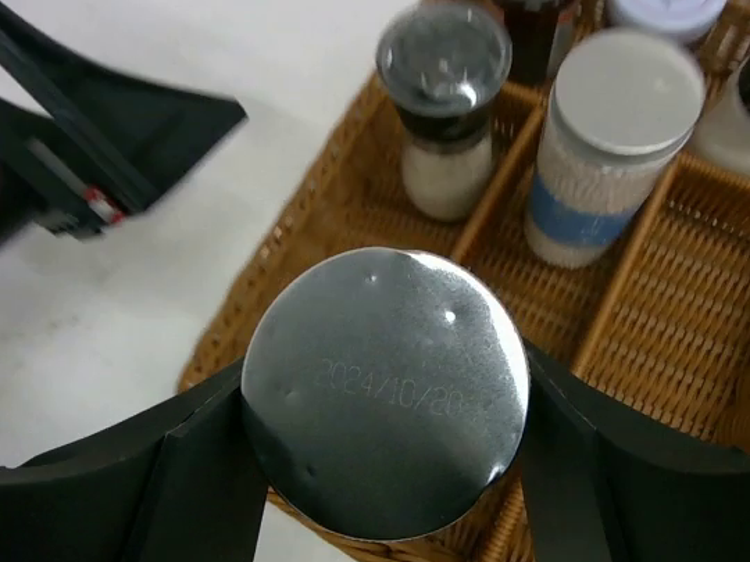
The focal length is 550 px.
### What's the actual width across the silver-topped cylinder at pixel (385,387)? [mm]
approx. 54 millimetres

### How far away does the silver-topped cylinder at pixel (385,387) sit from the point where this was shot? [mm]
approx. 103 millimetres

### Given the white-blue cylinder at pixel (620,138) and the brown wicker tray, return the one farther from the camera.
the brown wicker tray

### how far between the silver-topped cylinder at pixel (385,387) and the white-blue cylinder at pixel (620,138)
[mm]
approx. 156 millimetres

